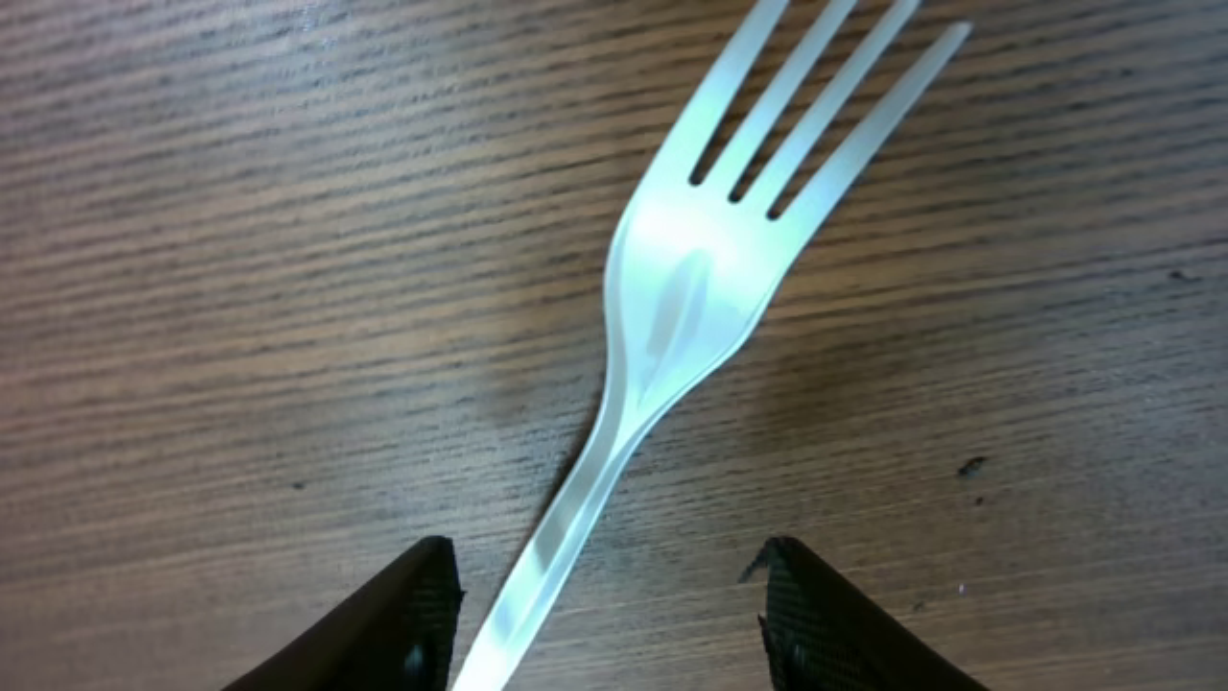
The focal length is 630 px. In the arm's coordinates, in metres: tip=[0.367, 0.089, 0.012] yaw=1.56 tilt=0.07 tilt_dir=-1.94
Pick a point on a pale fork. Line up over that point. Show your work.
Pale fork: at (705, 252)
Where the gripper would land: (617, 486)
Offset right in the picture: about 0.013 m
Offset up in the picture: about 0.044 m
Picture right, in the arm's axes = (cos(yaw), sin(yaw)) = (cos(1.56), sin(1.56)) = (0.011, 1.000)
Picture up, in the arm's axes = (-sin(yaw), cos(yaw)) = (-1.000, 0.011)
Move = offset right * picture right + offset up * picture up = 0.013 * (0.011, 1.000) + 0.044 * (-1.000, 0.011) = (-0.044, 0.013) m
Goal = tip + move = (0.367, 0.089) + (-0.044, 0.013) = (0.323, 0.102) m
Length of the move = sqrt((-0.044)^2 + 0.013^2) = 0.046 m
Lined up to begin with (within 0.02 m)? 0.046 >= 0.02, so no
